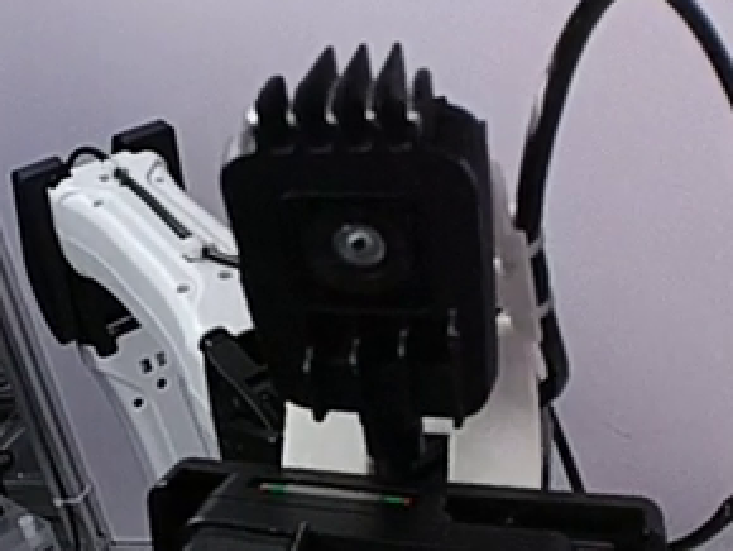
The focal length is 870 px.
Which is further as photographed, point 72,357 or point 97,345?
point 72,357

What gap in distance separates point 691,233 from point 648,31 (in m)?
0.156

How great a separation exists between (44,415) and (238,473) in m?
0.691

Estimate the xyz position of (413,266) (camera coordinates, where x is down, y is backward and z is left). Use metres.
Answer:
(-0.001, -0.121, -0.006)

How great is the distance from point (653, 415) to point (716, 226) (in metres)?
0.167

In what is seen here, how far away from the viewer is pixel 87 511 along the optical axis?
82.6 centimetres

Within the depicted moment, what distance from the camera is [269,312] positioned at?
131mm

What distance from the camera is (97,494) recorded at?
829 mm

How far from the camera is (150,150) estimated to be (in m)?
0.475

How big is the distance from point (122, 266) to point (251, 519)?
259 mm

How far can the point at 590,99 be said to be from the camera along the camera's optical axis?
62.5cm

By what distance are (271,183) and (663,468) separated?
68.2 centimetres

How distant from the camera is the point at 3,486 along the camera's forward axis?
1011 mm

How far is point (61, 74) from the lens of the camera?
26.46 inches

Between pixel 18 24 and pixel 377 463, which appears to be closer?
pixel 377 463

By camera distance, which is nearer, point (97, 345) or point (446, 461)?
point (446, 461)

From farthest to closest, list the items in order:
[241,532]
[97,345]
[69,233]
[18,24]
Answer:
[18,24]
[97,345]
[69,233]
[241,532]

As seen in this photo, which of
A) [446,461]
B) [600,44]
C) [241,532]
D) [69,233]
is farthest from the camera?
[600,44]

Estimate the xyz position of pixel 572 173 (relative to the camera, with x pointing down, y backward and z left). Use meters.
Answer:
(-0.077, -0.646, -0.156)

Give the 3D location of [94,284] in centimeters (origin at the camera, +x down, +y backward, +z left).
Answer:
(0.4, -45.4, 14.6)

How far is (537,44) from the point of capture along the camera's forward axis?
2.023 feet

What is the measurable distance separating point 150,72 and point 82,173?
254 millimetres

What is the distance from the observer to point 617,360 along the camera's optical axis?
2.264ft
